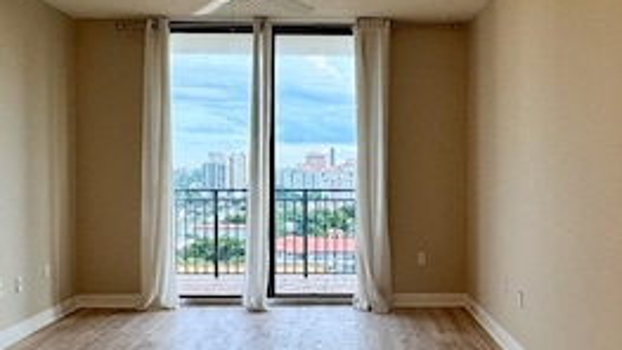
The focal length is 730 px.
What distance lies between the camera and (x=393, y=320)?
19.9 feet

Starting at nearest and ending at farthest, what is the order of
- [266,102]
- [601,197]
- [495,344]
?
[601,197], [495,344], [266,102]

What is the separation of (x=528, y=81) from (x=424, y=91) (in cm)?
221

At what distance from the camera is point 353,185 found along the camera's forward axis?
6789 mm

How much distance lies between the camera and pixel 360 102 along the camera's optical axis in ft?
21.5

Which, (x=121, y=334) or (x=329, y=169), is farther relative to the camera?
(x=329, y=169)

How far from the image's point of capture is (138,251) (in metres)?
6.58

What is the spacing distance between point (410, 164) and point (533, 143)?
2.37 meters

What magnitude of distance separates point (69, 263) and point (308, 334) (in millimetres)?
2354

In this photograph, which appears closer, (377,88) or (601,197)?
(601,197)

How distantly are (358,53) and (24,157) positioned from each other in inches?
118

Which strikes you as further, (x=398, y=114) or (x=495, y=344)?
(x=398, y=114)

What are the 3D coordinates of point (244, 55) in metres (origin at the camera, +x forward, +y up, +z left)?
(6.75, 1.11, 0.63)

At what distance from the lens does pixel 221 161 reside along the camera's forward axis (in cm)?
704

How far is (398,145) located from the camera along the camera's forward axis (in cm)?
669

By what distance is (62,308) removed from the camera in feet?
20.2

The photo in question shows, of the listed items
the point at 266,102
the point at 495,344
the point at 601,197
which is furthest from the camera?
the point at 266,102

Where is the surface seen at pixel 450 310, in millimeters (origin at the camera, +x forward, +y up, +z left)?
(6489, -1205, -1218)

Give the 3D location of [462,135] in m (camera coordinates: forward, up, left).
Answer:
(6.72, 0.35, -1.36)

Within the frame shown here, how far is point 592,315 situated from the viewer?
331 centimetres

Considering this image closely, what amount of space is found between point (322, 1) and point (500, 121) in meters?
1.66

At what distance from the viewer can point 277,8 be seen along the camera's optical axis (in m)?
5.90

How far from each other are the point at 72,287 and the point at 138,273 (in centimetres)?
60
